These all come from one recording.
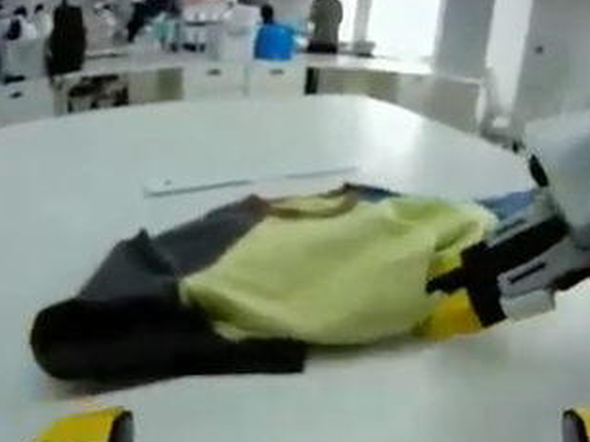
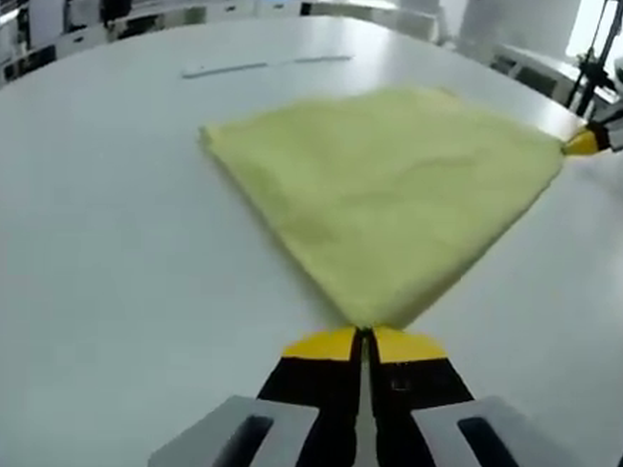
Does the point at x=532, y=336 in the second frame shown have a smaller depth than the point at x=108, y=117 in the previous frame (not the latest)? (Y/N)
Y
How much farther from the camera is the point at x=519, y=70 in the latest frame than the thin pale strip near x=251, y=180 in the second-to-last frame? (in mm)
1008 mm
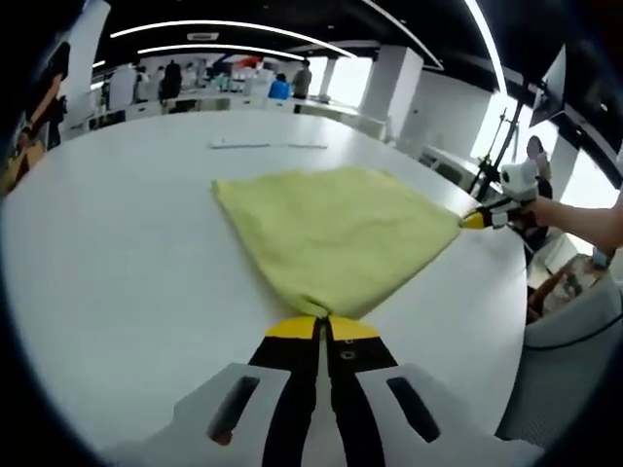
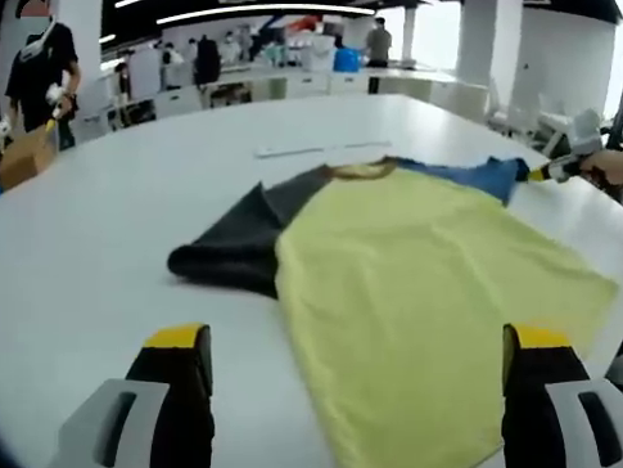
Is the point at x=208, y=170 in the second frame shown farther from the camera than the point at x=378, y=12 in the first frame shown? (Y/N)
N
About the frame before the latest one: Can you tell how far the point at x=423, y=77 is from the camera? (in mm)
3547 mm
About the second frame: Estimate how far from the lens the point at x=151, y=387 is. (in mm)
105 mm
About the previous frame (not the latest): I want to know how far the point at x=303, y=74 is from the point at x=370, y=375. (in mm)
5002 mm
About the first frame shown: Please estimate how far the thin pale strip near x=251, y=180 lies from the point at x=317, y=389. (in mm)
332 mm
